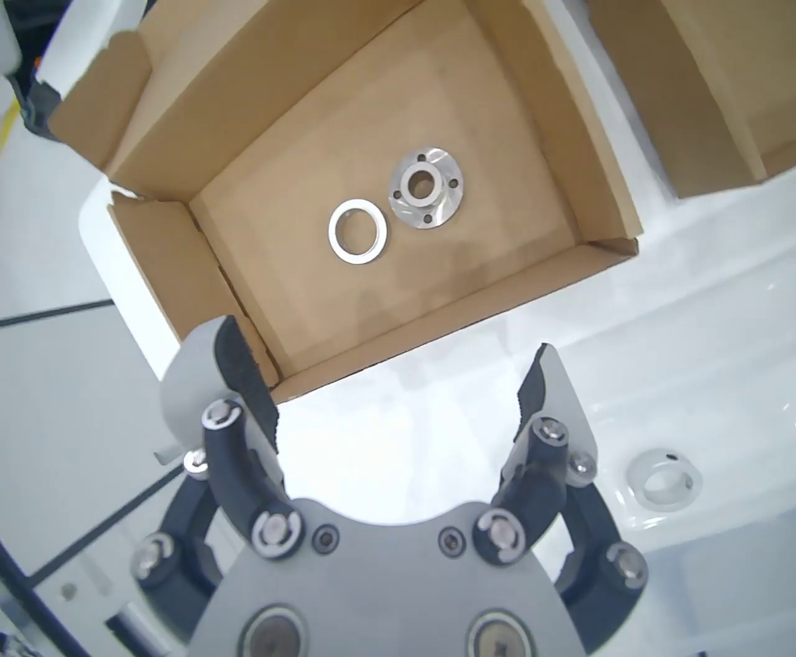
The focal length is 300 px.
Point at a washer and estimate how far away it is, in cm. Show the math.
Pixel: (355, 204)
Edge pixels: (357, 198), (357, 264)
Apparent size = 264 - 198 = 66 px
Physical size ~ 5.0 cm
Distance from the camera = focal length * physical size / apparent size = 300 * 5.0 / 66 = 22.7 cm
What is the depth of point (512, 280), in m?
0.210
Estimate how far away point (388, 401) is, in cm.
28.3
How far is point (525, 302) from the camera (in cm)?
16.6
